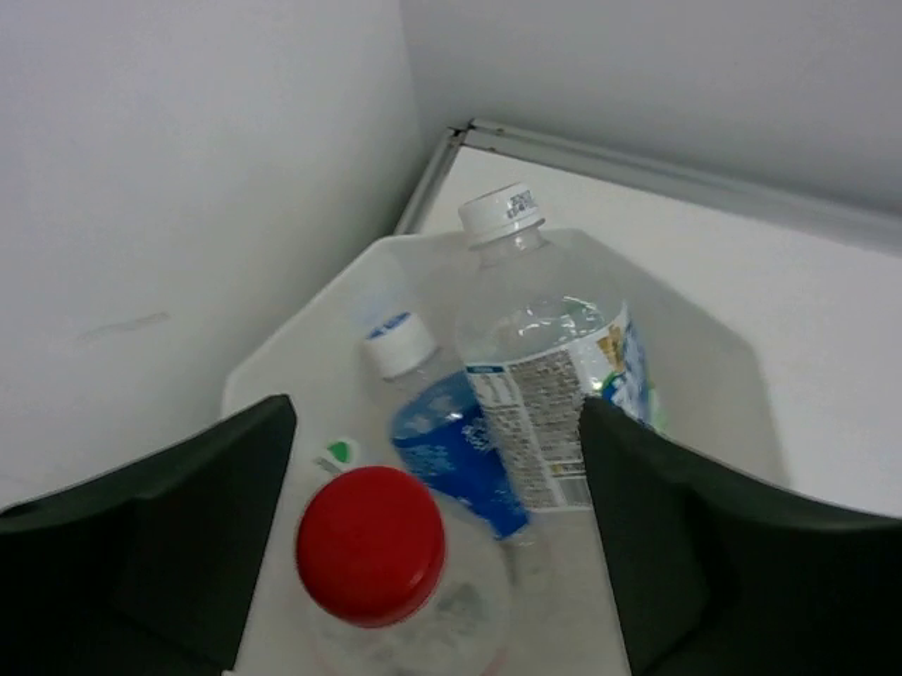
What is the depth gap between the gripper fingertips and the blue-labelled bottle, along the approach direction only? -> 4.7cm.
